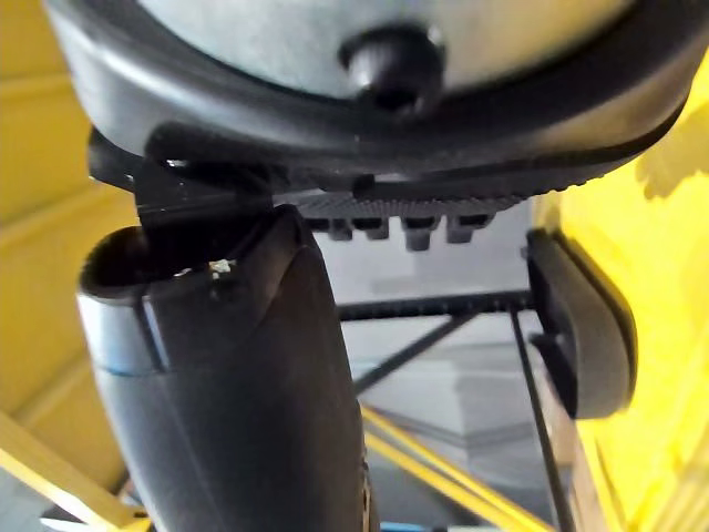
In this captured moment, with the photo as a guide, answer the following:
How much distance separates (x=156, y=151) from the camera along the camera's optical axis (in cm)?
6.1

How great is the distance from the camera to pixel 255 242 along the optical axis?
63 millimetres

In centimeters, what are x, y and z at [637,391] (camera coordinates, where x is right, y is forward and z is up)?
(20.3, 24.7, -8.8)

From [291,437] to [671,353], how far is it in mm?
239

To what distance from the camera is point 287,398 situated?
0.070 m

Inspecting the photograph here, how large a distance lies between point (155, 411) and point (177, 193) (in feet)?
0.132

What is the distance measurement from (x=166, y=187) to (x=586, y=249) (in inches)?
13.78

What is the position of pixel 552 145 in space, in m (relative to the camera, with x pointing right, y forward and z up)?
(0.033, 0.058, 0.022)

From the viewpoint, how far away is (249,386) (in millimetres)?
64

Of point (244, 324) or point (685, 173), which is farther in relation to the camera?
point (685, 173)

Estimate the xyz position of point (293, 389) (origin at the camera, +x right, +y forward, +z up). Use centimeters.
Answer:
(-1.4, 7.1, -2.5)

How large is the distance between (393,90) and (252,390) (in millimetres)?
57

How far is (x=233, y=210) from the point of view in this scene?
0.214ft

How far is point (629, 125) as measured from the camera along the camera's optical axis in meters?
0.059

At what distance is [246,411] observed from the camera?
0.212 feet

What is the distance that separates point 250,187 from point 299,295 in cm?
2.4

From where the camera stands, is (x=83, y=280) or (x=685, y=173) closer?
(x=83, y=280)

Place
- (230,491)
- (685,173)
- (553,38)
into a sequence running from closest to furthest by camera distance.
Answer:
(553,38)
(230,491)
(685,173)

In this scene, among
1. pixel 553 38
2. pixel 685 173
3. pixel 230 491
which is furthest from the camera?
pixel 685 173

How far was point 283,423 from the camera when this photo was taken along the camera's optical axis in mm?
70

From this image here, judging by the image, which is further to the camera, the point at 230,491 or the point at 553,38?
the point at 230,491

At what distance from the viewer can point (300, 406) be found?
0.073 meters

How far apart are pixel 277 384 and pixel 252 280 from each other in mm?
22
